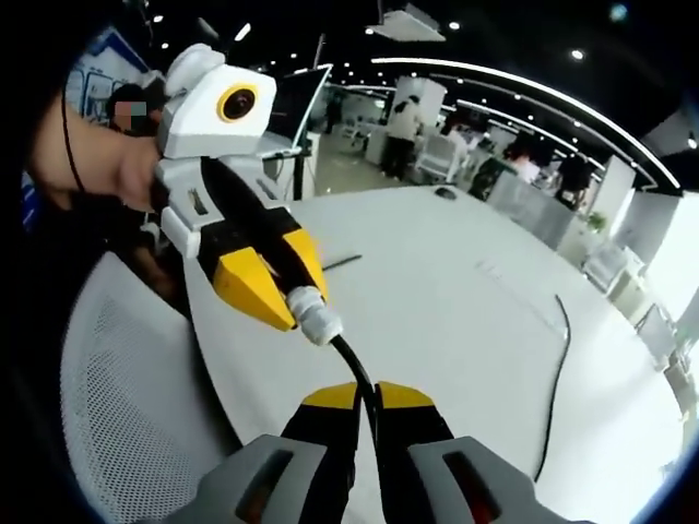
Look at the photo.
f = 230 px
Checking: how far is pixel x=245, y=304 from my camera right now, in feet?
0.3 feet
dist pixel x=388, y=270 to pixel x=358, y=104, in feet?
18.1 feet
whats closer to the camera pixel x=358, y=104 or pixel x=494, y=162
Pixel x=494, y=162
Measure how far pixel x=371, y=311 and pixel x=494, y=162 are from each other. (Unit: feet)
8.6 feet
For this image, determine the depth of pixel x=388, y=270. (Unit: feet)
1.5 feet
